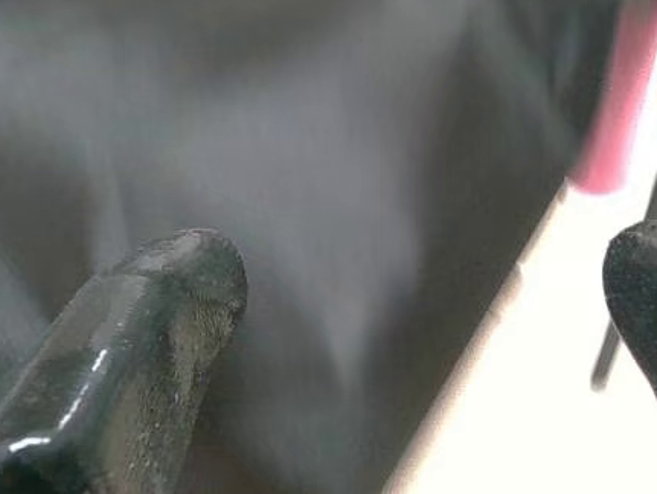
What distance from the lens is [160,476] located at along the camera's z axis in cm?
7.7

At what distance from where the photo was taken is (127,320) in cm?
7.0

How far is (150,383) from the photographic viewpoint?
2.71 inches

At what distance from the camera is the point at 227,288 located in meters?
0.098

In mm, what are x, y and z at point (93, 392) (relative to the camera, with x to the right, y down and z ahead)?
(-23, 14, 62)

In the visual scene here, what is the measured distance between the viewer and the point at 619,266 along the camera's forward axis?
9.5cm

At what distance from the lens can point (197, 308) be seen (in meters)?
0.082

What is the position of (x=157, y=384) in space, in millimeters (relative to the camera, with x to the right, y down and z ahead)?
(-19, 15, 71)

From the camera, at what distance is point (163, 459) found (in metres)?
0.078

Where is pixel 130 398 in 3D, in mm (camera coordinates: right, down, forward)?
(-20, 15, 65)

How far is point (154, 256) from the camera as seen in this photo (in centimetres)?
8.5

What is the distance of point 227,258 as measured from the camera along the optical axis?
10.1 cm
